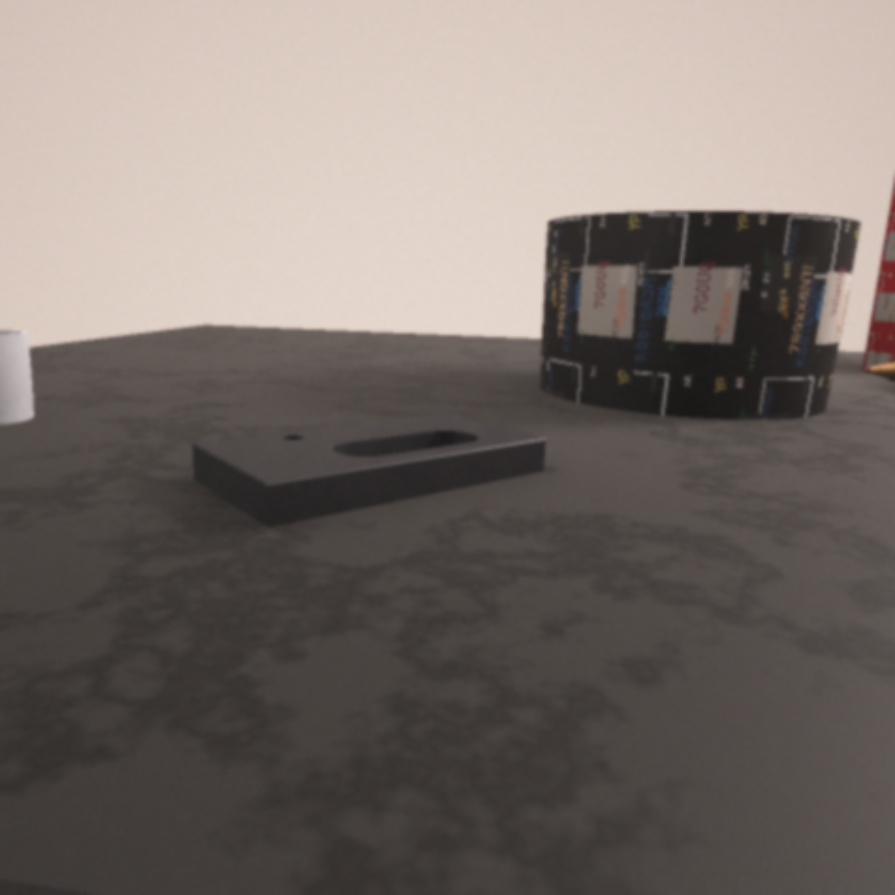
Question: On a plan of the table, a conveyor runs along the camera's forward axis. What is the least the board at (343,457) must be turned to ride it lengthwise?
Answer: 50°.

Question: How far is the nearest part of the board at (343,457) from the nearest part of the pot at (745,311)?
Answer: 5 in.

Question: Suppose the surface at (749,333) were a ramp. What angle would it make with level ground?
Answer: 88°.

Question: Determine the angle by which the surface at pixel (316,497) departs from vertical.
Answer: 0°.

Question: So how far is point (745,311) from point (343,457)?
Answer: 10 in.

